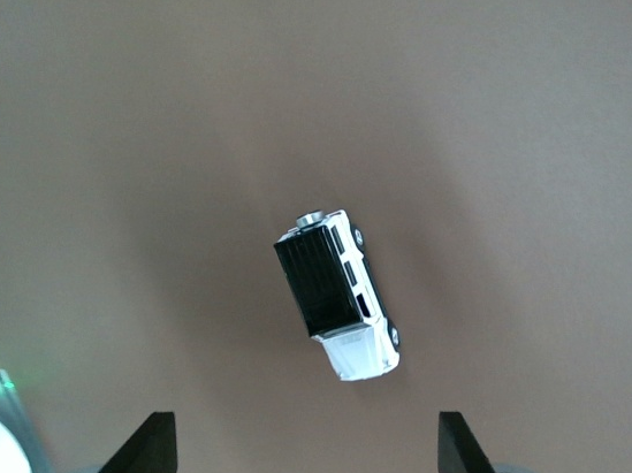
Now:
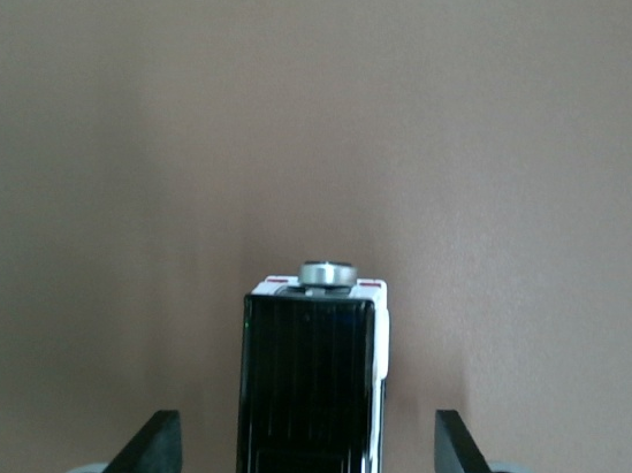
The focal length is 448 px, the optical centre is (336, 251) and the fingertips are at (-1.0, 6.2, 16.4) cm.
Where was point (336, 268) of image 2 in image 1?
[312, 215]
